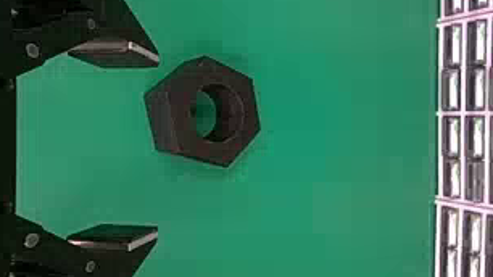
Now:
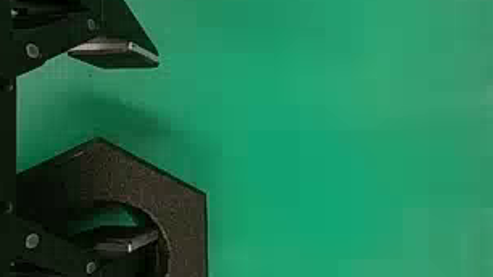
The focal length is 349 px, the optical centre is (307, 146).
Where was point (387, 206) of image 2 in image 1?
[343, 105]
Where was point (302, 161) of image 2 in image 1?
[288, 76]
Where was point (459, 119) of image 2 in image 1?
[398, 45]
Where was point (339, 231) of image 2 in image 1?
[312, 119]
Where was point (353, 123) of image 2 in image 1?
[320, 51]
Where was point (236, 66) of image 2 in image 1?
[246, 18]
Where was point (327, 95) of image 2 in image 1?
[303, 33]
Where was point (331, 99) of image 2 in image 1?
[305, 35]
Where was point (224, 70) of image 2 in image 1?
[240, 20]
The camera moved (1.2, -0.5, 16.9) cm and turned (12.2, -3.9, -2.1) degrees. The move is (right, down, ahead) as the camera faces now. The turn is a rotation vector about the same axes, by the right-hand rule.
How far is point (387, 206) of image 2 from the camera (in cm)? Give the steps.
In image 1: (343, 105)
Lens distortion: small
Corrected for the turn = (343, 105) rotated by (-12.2, 3.9, 2.1) degrees = (367, 181)
Disparity in y = 181 - 206 = -25 px
Pixels from centre = 181 - 146 = 35 px
Depth = (focal length * move down - pixels from centre * move ahead) / disparity = (349 * (-0.5) - 35 * 16.9) / (-25) = (-174.5 - 591.5) / (-25) = -766 / (-25) = 30.6 cm
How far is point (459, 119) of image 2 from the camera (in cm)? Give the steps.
In image 1: (398, 45)
Lens distortion: small
Corrected for the turn = (398, 45) rotated by (-12.2, 3.9, 2.1) degrees = (422, 124)
Disparity in x = 422 - 459 = -37 px
Pixels from centre = 422 - 307 = 115 px
Depth = (focal length * move right - pixels from centre * move ahead) / disparity = (349 * 1.2 - 115 * 16.9) / (-37) = (418.8 - 1943.5) / (-37) = -1524.7 / (-37) = 41.2 cm
